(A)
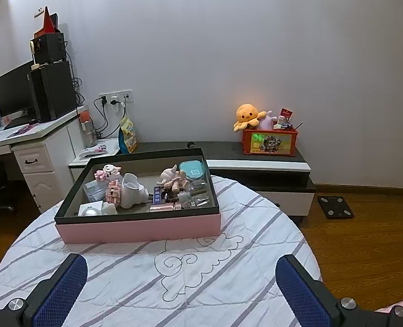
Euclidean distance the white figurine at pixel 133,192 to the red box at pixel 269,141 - 1050 millimetres
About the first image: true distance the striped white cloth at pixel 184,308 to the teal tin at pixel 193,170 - 282 millimetres
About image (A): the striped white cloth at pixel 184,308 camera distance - 238 millimetres
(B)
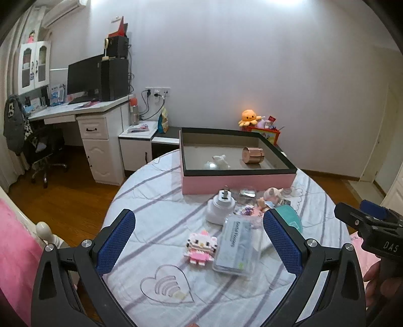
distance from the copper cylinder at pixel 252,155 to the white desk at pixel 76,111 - 1246 millimetres
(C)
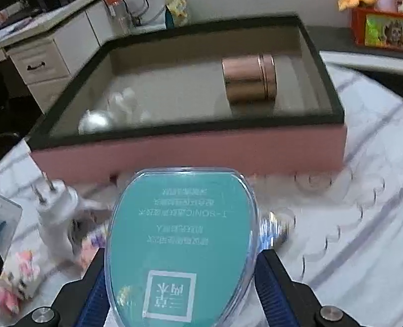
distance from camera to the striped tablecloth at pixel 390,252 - 172 millimetres
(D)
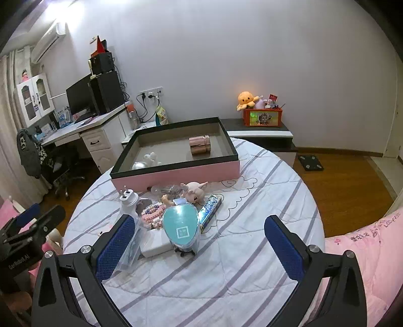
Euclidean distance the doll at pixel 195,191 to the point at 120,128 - 1272 millimetres
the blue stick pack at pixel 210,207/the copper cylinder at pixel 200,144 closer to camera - The blue stick pack
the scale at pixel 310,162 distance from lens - 1317 millimetres
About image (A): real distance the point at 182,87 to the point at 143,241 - 1220 millimetres
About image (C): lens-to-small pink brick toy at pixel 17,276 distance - 204 millimetres
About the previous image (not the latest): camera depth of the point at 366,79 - 313 millimetres
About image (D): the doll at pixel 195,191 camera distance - 265 millimetres
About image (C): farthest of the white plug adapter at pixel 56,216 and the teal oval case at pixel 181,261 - The white plug adapter
